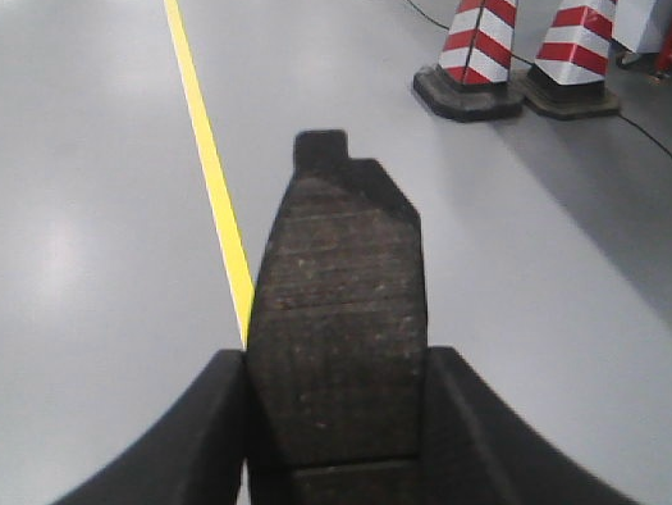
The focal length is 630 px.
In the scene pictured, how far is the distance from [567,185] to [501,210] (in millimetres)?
299

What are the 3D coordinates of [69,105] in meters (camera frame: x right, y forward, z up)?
(-0.894, 2.115, 0.493)

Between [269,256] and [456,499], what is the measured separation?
63 mm

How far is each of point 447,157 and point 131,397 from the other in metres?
1.281

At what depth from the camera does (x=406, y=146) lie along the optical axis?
2.124 m

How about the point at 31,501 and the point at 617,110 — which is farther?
the point at 617,110

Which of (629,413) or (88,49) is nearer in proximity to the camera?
(629,413)

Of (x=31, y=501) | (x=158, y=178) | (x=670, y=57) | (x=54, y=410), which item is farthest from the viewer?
(x=670, y=57)

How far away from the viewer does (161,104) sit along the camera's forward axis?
2.182 m

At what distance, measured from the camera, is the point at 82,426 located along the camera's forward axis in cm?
124.3

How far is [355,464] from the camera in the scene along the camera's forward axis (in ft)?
0.457

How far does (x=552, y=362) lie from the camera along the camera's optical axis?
1470mm

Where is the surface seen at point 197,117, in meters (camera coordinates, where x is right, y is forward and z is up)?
(-0.471, 2.138, 0.461)

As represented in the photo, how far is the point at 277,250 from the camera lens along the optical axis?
0.451 ft

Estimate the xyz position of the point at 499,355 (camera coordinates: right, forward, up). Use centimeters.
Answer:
(37.9, 146.9, -23.8)

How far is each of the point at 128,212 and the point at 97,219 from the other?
0.267 feet

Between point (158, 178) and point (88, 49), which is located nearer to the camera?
point (158, 178)

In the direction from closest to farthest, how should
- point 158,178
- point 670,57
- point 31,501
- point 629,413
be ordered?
point 31,501 < point 629,413 < point 158,178 < point 670,57

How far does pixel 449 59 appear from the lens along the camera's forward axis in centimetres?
231.6

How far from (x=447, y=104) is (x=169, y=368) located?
1.410m

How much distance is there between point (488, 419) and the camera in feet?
0.328

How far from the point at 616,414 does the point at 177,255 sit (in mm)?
1095

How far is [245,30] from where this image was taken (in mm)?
2708
